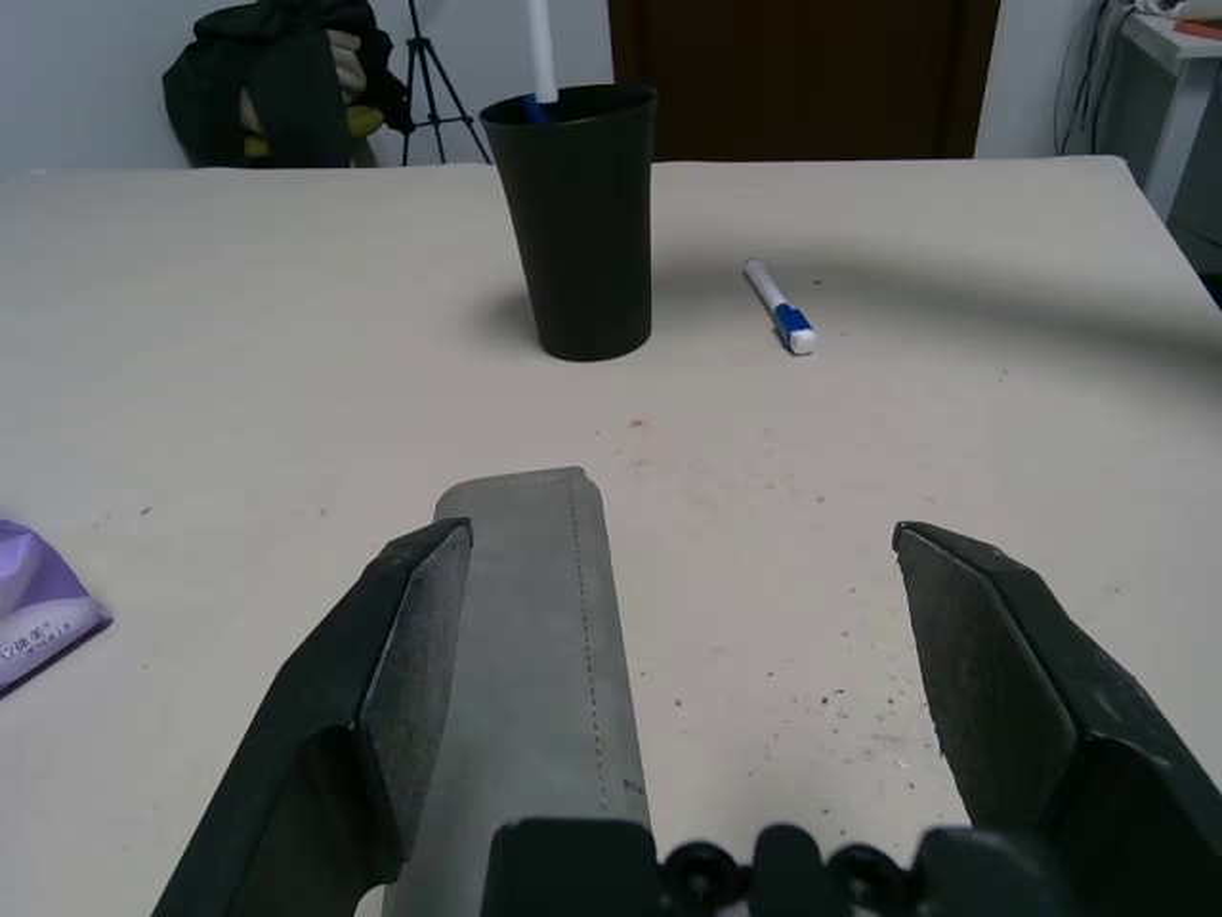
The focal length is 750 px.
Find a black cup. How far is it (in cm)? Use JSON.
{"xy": [575, 170], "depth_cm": 31.1}
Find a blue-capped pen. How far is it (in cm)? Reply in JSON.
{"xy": [795, 333], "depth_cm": 35.4}
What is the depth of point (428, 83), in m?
2.134
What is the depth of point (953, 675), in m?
0.099
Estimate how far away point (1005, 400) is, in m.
0.308
